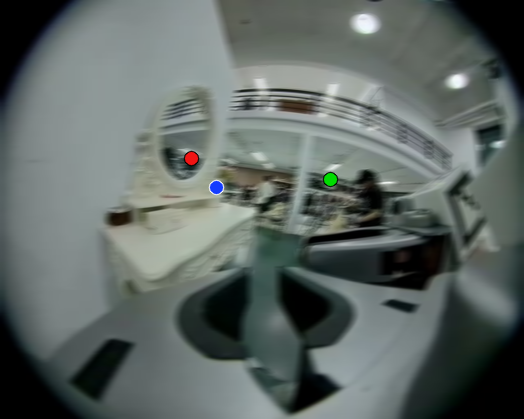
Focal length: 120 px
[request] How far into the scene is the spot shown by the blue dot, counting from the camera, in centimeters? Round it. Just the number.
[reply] 111
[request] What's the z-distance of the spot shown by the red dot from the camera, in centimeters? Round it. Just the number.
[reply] 377
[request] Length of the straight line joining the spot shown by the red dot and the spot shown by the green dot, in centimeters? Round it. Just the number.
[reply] 449
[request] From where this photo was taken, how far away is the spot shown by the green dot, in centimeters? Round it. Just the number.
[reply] 315
